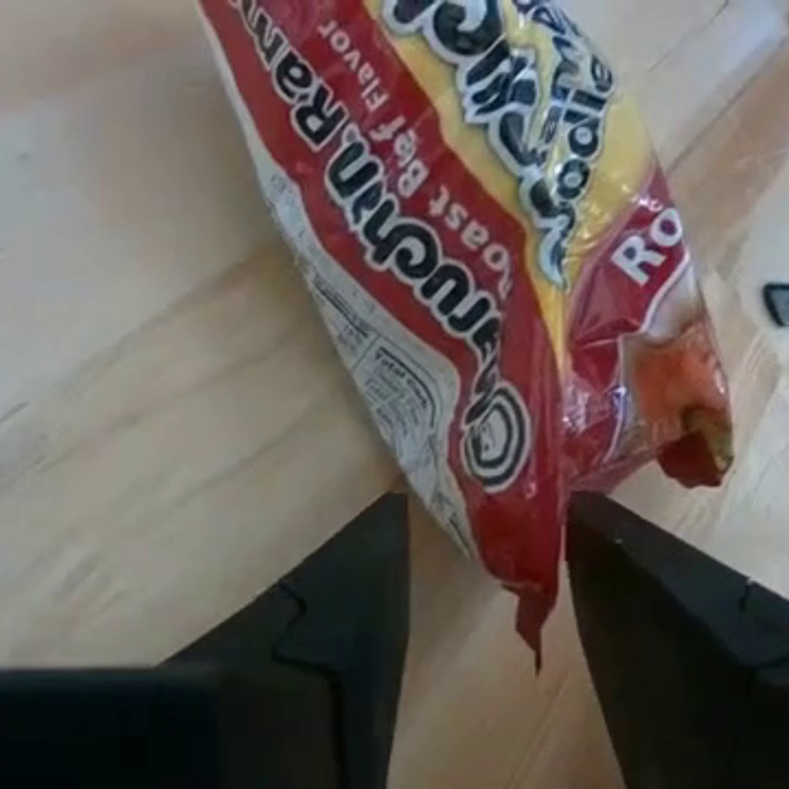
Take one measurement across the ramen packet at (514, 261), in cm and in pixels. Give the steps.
Real size ~ 6.5 cm
Endpoints: (337, 346), (668, 189)
Apparent size = sqrt((668 - 337)**2 + (346 - 189)**2) = 366 px
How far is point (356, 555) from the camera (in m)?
0.081
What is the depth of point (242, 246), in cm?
14.1
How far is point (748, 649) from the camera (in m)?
0.061
